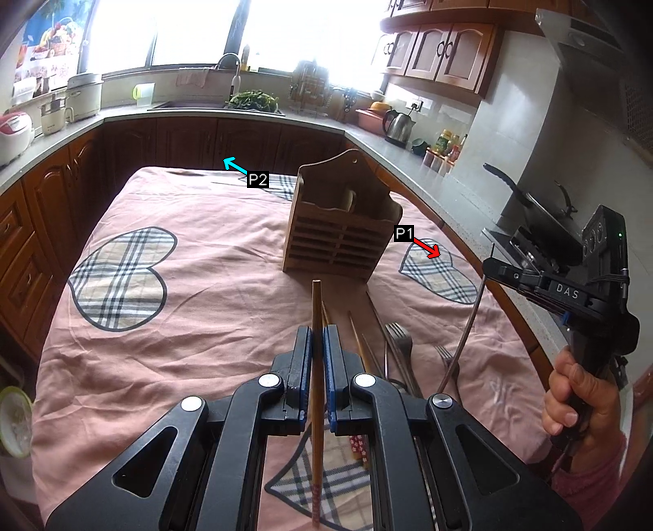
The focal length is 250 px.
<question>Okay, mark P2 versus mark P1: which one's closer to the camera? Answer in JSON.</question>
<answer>{"value": "mark P1"}</answer>
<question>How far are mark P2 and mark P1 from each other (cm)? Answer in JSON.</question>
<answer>{"value_cm": 121.5}</answer>
